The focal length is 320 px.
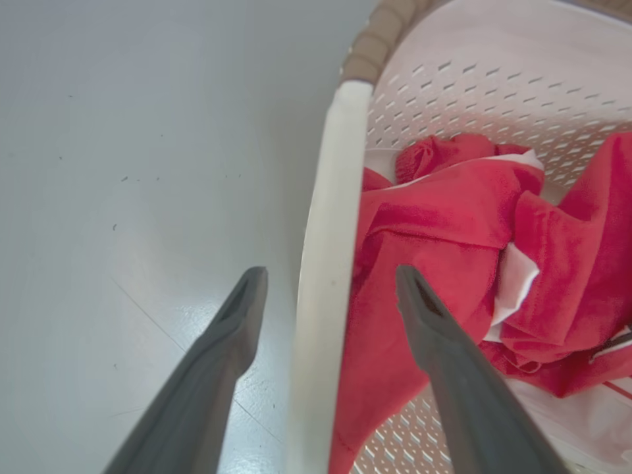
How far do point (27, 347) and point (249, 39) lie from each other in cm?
25.0

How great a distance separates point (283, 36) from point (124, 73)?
0.114 meters

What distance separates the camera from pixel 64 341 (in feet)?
0.665

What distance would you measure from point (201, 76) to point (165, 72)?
24 mm

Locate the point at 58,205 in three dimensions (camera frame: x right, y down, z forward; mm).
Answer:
(-170, -21, 214)

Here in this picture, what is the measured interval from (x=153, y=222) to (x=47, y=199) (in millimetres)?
69

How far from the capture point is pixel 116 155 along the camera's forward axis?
0.220 metres

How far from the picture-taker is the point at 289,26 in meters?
0.230

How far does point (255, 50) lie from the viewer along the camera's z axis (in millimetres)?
228

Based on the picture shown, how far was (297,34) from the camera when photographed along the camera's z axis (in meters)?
0.231

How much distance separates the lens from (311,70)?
228 mm

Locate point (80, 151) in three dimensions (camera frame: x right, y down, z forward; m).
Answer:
(-0.158, -0.057, 0.217)

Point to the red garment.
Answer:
[444,224]

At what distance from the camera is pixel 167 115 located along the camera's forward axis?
22.3cm

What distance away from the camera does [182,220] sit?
0.218 meters
